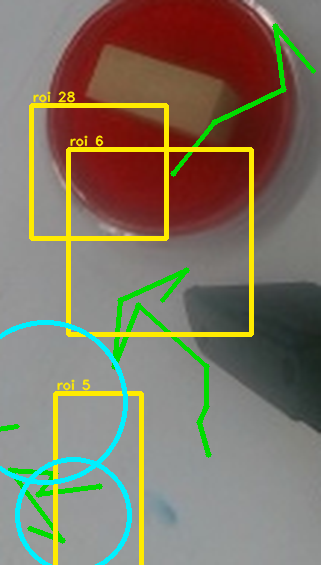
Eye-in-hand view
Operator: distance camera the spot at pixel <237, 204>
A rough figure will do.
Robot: Depth: 7 inches.
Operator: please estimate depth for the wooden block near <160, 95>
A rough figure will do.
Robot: Roughly 6 inches.
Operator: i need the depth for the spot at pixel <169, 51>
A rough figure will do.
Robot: The camera is 7 inches from the spot at pixel <169, 51>.
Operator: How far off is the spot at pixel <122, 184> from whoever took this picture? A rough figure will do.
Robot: The depth is 7 inches.
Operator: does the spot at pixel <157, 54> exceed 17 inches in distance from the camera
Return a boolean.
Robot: False
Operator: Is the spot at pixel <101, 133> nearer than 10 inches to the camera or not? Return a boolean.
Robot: True
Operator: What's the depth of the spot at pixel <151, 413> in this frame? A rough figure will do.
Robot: It's 8 inches away.
